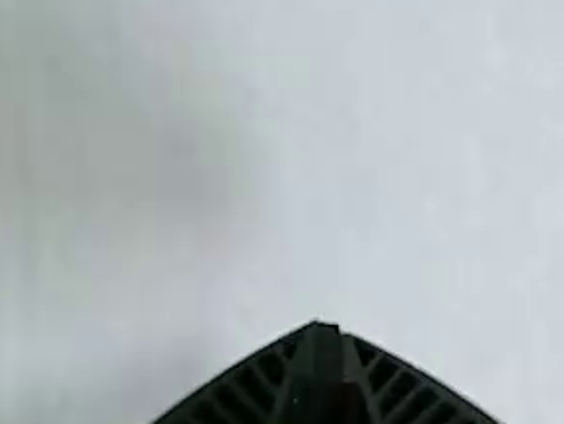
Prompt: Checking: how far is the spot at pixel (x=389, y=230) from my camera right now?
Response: Approx. 0.166 meters

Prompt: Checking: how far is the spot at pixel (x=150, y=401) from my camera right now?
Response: Approx. 0.178 meters

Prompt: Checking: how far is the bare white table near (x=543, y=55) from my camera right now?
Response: Approx. 0.157 meters

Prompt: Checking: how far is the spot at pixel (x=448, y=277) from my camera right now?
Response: Approx. 0.166 meters

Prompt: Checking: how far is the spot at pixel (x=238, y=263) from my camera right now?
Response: Approx. 0.170 meters

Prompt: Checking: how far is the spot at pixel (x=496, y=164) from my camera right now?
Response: Approx. 0.162 meters

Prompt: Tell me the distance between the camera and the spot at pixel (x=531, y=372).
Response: Approx. 0.167 meters

